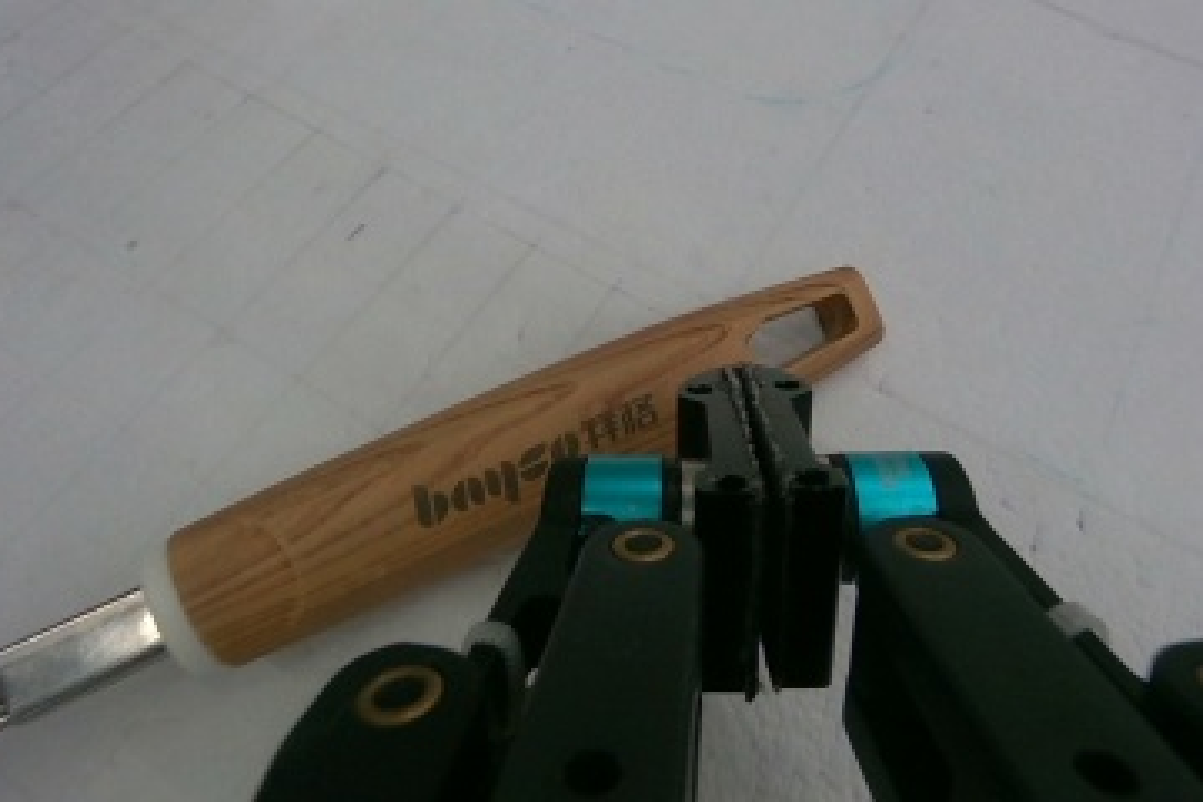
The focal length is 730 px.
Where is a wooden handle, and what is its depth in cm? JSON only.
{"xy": [422, 499], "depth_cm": 10.5}
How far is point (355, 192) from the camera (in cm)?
14.9
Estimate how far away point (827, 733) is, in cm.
11.0
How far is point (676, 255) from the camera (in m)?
0.145
